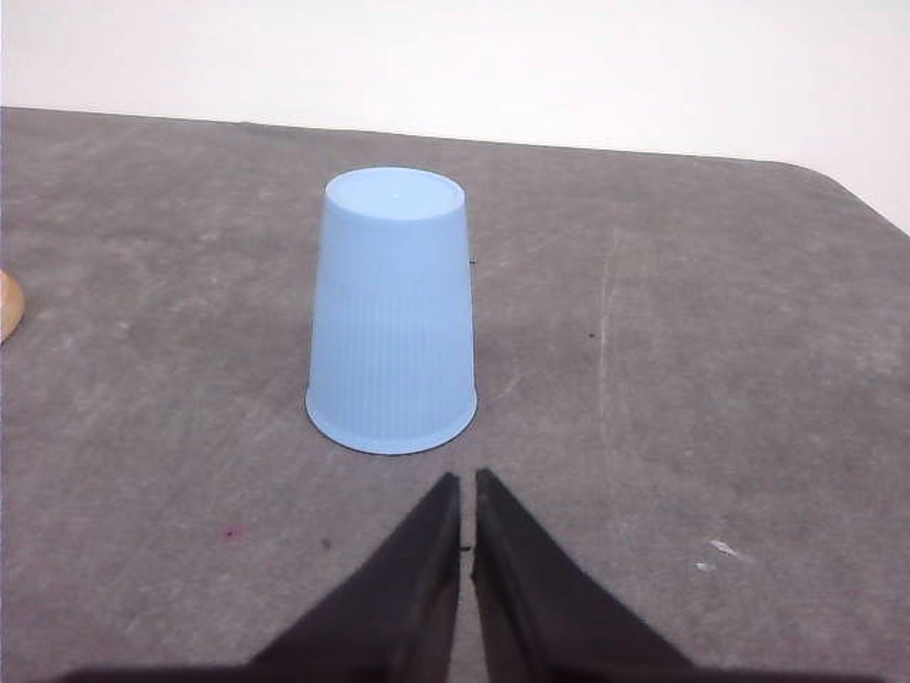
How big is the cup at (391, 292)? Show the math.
Actual size ≈ 12.5 cm
Endpoints: (391, 168), (391, 454)
Apparent size = 454 − 168 = 286 px
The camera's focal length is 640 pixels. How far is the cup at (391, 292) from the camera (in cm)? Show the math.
Depth = focal length × actual size / apparent size = 640 × 12.5 / 286 = 28.0 cm
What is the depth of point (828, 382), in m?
0.36
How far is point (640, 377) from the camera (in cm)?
35.0
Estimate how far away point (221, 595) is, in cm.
22.3
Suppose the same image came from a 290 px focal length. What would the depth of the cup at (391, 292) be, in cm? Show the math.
Depth = focal length × actual size / apparent size = 290 × 12.5 / 286 = 12.7 cm
